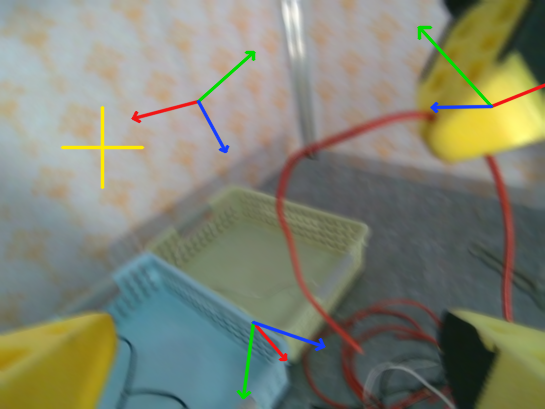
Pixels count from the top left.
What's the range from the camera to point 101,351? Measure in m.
0.09 m
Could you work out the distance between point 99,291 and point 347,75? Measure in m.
0.63 m
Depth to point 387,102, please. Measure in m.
0.70 m
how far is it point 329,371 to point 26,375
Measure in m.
0.40 m
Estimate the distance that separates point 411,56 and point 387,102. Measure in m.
0.10 m
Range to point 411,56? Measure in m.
0.62 m
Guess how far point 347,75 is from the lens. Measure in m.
0.73 m
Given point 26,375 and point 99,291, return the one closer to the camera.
point 26,375
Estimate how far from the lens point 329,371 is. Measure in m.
0.40 m
